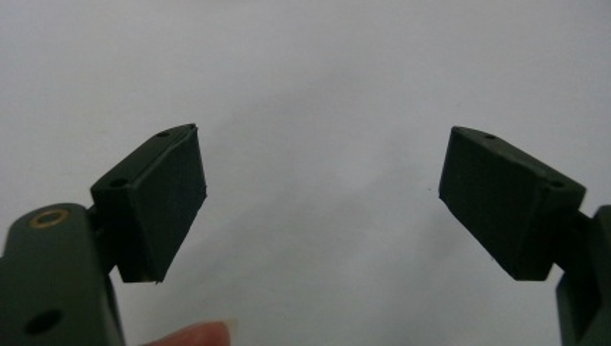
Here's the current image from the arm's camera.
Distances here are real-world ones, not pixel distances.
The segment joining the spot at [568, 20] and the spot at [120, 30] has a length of 10 inches.
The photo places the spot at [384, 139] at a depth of 6 inches.
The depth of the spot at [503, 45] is 6 inches.
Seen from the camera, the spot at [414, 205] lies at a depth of 5 inches.
